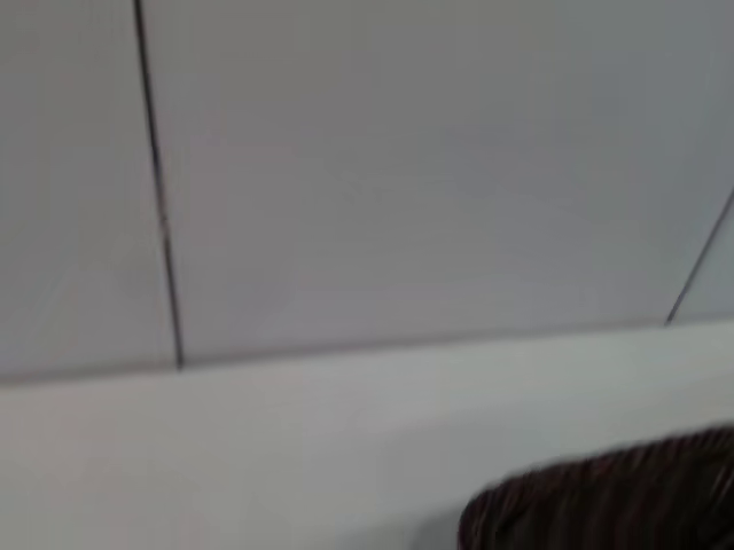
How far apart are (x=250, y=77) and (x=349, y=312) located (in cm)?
20.0

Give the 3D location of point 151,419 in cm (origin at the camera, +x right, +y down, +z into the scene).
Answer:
(-14.5, 9.9, 49.1)

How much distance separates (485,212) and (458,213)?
0.068 ft

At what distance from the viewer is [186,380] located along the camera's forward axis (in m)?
0.521

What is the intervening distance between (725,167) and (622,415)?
0.655 ft

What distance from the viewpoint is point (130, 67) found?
1.259 feet

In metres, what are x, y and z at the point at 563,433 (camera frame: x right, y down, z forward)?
(0.149, 0.113, 0.511)

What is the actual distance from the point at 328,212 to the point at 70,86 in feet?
0.565

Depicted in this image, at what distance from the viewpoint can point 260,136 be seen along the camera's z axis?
42.5cm

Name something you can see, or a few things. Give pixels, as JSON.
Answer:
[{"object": "brown basket", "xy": [608, 499]}]

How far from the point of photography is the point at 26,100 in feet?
1.256

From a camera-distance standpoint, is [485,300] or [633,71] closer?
[633,71]

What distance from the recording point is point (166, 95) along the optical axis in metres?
0.397

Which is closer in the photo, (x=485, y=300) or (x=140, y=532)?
(x=140, y=532)

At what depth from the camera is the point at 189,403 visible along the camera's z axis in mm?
504

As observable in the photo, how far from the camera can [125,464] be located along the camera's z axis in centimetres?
46.2

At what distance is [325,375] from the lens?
53.7 cm
